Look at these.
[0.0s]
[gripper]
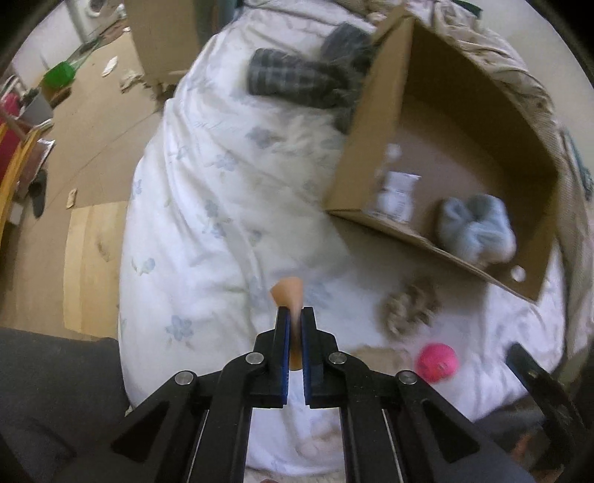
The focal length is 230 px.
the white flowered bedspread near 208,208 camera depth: 18.4 centimeters
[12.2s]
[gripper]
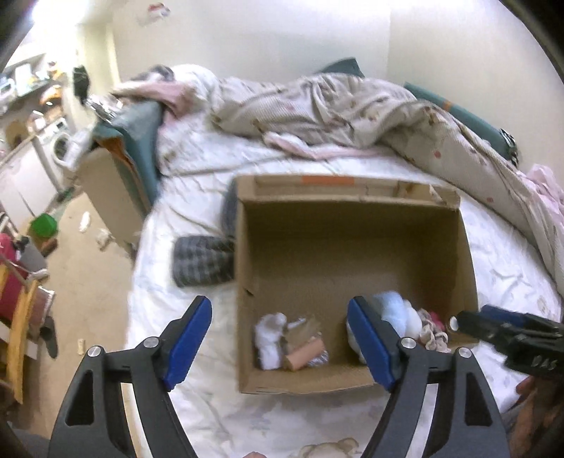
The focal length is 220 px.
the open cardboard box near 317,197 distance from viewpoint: 21.2 centimeters
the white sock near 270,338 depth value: 23.8 centimeters
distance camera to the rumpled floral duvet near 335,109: 63.9 centimeters
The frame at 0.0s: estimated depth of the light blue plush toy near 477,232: 17.0 centimeters
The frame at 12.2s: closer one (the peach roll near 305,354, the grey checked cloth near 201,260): The peach roll
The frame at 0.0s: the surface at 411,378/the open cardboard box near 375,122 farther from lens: The open cardboard box near 375,122
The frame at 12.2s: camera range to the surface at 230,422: 18.5 centimeters
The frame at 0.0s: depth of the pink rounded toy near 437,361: 18.4 centimeters
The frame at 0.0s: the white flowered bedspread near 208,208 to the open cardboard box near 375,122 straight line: 14.8 centimeters
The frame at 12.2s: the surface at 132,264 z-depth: 90.2 centimeters
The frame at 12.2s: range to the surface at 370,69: 117.3 centimeters
